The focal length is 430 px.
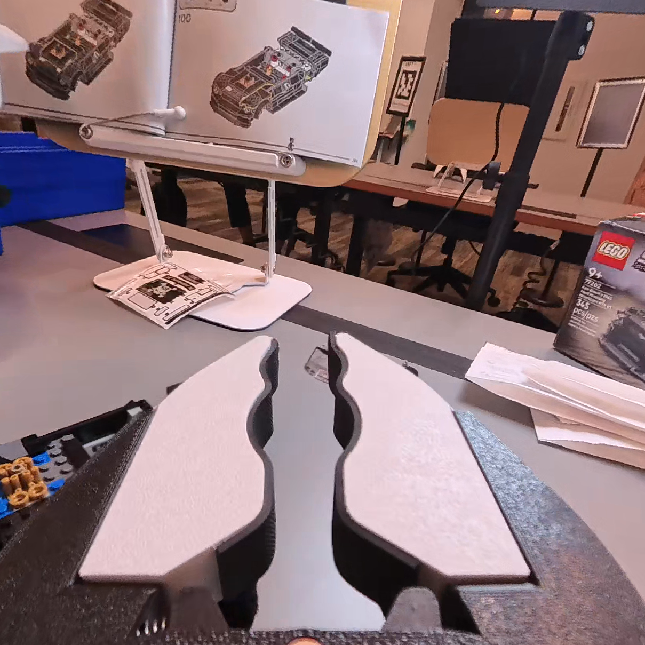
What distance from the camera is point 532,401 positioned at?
1.145 ft

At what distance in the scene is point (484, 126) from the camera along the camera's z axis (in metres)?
1.604

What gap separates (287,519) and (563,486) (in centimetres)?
19.2

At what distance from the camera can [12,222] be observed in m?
0.646

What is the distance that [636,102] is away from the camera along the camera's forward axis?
235.1 cm

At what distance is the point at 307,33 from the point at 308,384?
0.301 m

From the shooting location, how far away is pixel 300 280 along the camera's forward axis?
1.951 feet

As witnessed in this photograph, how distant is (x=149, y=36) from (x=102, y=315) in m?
0.251

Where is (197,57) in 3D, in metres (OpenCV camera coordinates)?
(-0.111, -0.228, 0.401)

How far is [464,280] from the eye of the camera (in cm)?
252.0

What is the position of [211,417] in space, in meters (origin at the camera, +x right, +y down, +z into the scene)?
(-0.024, 0.021, 0.091)

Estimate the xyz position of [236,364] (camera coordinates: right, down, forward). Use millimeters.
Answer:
(-23, 12, 110)

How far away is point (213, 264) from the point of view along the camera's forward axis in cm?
58.8

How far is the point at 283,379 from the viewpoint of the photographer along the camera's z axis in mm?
364

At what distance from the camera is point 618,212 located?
1758mm
